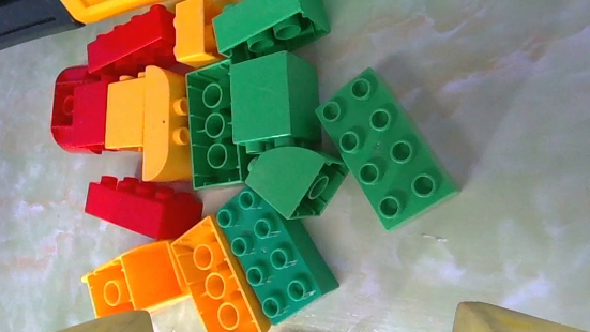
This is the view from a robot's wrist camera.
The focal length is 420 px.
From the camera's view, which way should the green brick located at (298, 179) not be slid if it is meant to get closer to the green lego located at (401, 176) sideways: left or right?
left
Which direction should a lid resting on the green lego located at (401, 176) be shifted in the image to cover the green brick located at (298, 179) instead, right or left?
left
